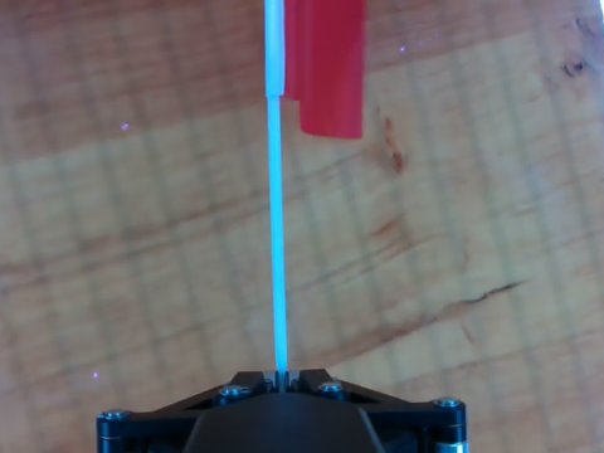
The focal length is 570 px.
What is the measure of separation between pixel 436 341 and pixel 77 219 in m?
0.336

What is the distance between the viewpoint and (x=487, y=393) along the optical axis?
513 millimetres

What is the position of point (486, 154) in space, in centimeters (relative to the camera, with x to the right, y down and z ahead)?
(16.5, -6.5, 51.6)

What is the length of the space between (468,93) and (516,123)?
5.1cm

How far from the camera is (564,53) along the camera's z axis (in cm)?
52.2

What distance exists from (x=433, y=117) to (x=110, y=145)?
28.8 centimetres

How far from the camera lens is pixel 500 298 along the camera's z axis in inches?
20.27

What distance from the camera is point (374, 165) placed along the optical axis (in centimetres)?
51.0

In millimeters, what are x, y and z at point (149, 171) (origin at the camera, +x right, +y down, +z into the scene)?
(-135, -48, 499)

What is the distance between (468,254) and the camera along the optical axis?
20.23 inches

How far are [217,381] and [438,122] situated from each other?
11.95 inches

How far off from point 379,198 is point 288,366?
17.1 cm

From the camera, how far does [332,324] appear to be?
19.95 inches

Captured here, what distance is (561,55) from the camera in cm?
52.1

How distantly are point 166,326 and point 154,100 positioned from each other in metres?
0.200

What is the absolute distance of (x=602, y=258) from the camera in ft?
1.708

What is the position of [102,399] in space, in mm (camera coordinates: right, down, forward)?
(-175, 152, 493)

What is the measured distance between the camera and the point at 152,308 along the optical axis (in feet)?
1.632
